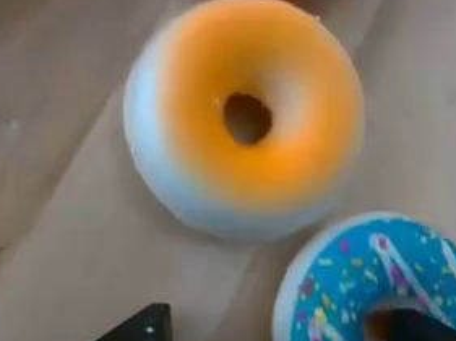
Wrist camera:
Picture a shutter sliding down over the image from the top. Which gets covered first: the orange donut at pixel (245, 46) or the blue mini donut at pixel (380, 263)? the orange donut
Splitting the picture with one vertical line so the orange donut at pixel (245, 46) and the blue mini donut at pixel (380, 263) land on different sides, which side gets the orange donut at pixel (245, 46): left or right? left
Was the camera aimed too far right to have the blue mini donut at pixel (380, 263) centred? no
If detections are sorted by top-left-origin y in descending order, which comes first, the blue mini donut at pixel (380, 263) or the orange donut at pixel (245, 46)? the blue mini donut
